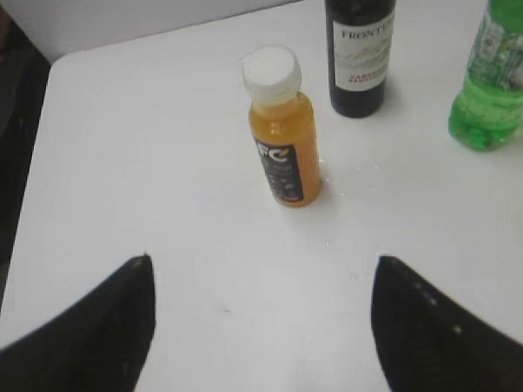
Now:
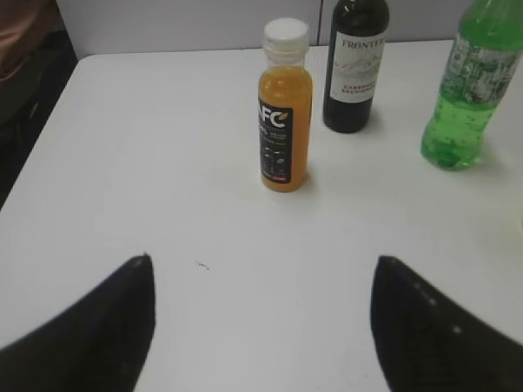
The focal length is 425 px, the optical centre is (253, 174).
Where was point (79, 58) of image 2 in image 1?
[51, 62]
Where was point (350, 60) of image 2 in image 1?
[354, 50]
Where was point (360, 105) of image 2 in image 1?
[372, 90]
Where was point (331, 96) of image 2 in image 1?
[337, 85]
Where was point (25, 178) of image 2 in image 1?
[26, 229]
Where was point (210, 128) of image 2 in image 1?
[208, 133]
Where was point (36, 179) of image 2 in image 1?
[37, 228]
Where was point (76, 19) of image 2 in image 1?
[35, 20]
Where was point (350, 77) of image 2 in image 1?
[357, 67]
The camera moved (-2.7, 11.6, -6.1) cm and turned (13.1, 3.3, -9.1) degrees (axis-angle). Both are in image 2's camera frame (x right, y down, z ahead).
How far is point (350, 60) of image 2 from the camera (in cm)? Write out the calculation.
In image 1: (354, 50)
Lens distortion: small
Corrected for the turn = (354, 50) rotated by (-13.1, -3.3, 9.1) degrees = (335, 166)
Parallax in y = 166 - 60 = 106 px
Pixels from centre = 166 - 174 = -8 px
Depth = (focal length · move down - pixels from centre · move ahead) / parallax = (425 · 11.6 - (-8) · (-6.1)) / 106 = (4930 - 48.8) / 106 = 4881.2 / 106 = 46.0 cm
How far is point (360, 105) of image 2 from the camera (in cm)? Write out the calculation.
In image 1: (372, 90)
Lens distortion: small
Corrected for the turn = (372, 90) rotated by (-13.1, -3.3, 9.1) degrees = (348, 206)
Parallax in y = 206 - 105 = 101 px
Pixels from centre = 206 - 174 = 32 px
Depth = (focal length · move down - pixels from centre · move ahead) / parallax = (425 · 11.6 - 32 · (-6.1)) / 101 = (4930 - (-195.2)) / 101 = 5125.2 / 101 = 50.7 cm
